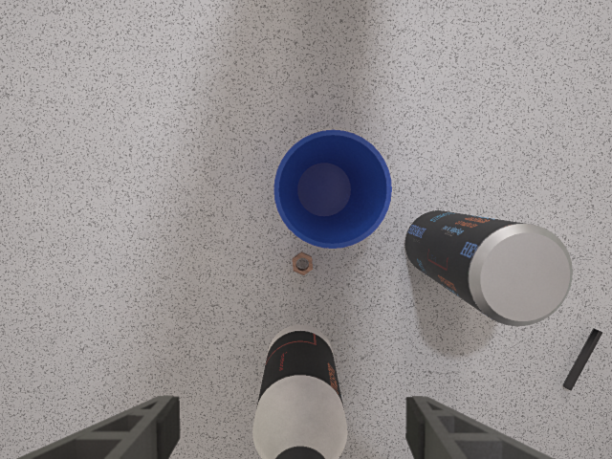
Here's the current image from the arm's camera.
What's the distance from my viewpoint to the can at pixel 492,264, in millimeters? approx. 199mm
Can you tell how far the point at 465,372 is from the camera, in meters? approx. 0.345m
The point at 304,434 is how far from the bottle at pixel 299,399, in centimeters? approx. 2.1cm
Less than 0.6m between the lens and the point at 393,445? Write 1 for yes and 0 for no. 1
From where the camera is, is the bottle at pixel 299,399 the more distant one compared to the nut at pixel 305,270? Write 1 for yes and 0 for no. 0
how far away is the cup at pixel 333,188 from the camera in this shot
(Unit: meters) approx. 0.324m
